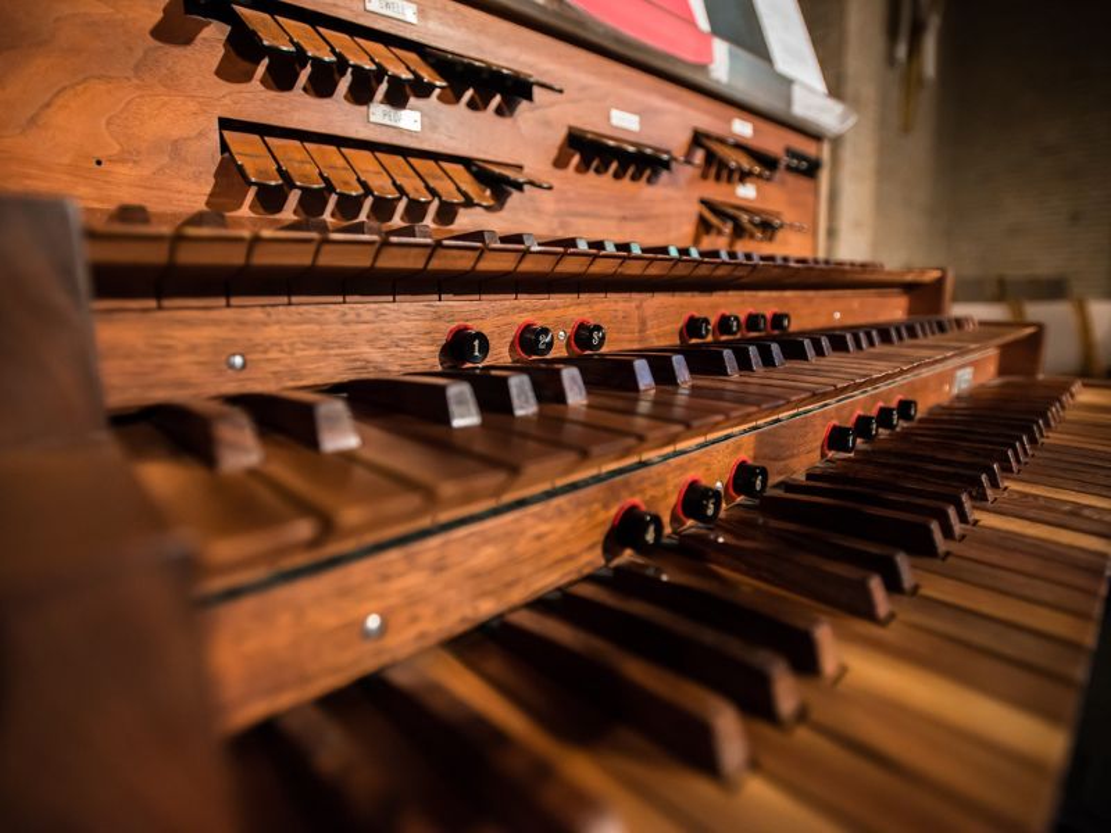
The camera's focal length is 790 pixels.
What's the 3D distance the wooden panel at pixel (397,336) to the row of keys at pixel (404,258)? 73 mm.
